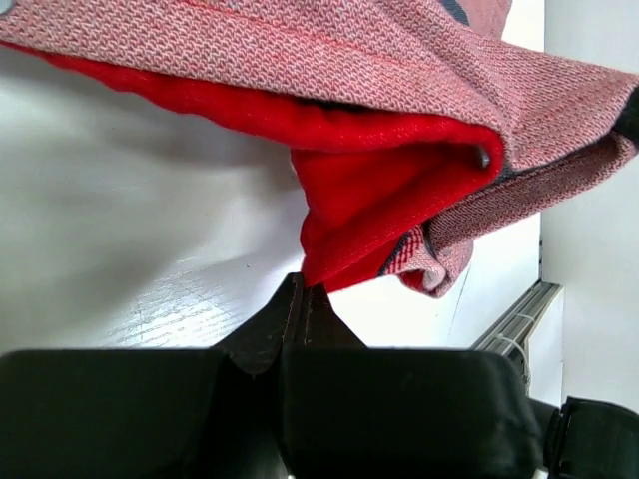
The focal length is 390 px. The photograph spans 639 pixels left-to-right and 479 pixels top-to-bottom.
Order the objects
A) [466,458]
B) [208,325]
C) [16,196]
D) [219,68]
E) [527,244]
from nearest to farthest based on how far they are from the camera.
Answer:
[466,458] → [219,68] → [16,196] → [208,325] → [527,244]

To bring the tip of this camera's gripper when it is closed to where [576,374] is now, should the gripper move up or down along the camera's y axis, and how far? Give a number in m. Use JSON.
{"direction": "down", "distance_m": 0.197}

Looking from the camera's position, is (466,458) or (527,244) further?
(527,244)

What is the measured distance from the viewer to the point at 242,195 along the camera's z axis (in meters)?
0.182

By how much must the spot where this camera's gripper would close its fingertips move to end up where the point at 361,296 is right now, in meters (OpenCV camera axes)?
(0.034, 0.018, 0.105)

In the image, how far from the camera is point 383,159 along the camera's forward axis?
0.419ft

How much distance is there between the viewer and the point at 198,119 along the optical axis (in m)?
0.162

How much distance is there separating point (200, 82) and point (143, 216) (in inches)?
3.05

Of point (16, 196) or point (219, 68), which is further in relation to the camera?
point (16, 196)

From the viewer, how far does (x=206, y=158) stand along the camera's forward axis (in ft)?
0.547

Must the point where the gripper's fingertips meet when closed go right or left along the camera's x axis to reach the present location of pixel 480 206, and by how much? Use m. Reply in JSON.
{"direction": "right", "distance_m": 0.062}

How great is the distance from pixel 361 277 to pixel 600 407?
1.092 ft

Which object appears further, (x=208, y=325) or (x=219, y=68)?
(x=208, y=325)

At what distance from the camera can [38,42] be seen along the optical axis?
81 millimetres

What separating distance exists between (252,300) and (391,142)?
116mm

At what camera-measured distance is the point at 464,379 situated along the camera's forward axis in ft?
0.107

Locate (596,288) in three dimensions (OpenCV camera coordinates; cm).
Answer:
(41.1, 6.8, 57.6)

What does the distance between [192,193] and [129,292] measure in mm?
47

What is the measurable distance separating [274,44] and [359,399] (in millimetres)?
85

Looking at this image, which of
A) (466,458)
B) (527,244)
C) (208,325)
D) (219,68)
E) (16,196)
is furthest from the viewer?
(527,244)

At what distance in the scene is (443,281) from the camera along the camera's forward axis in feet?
0.533

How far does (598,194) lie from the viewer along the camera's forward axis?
543 millimetres

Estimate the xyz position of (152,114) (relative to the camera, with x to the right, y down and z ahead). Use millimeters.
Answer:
(-64, -49, 148)

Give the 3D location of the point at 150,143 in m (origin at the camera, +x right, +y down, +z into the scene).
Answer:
(-0.065, -0.038, 0.149)

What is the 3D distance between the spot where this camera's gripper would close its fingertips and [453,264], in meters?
0.060

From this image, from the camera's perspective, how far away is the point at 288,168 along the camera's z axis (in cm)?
19.9

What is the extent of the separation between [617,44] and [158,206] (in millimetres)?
603
